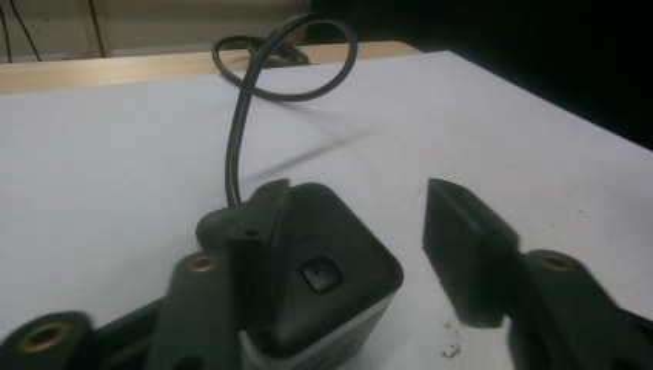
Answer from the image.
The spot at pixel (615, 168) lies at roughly 352 millimetres from the camera.
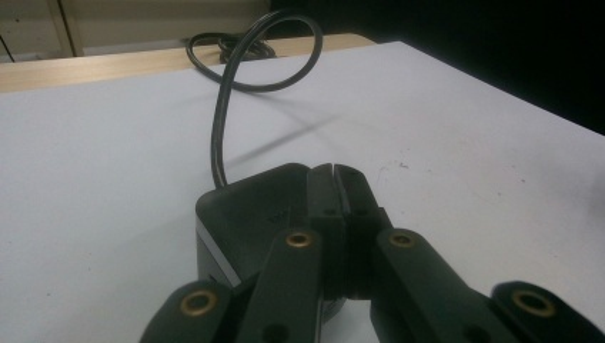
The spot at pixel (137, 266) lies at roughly 154 millimetres from the camera.
